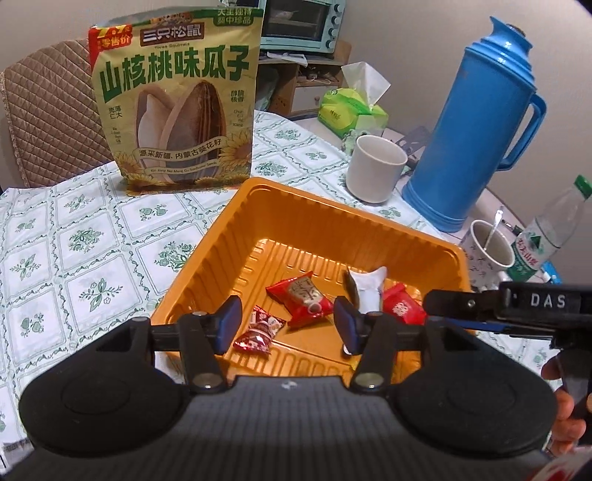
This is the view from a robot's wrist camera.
is the camera less than 0.2 metres away from the green label at (523, 269)
Answer:
No
Which is further off, the point at (196, 185) or the square orange plastic tray at (237, 222)?
Answer:
The point at (196, 185)
I'm trying to figure out how much farther back the point at (413, 148) is than the bright red glossy packet at (402, 306). Any idea? Roughly is fine.
Answer:
About 0.24 metres
I'd like to know which is nearer the camera: the smooth white cylindrical mug at (374, 168) or the brown printed label at (302, 298).
Answer:
The brown printed label
Calculate the distance from the square orange plastic tray at (237, 222) to the smooth white cylindrical mug at (374, 168). Roughly is fine.
Answer:
About 0.22 metres
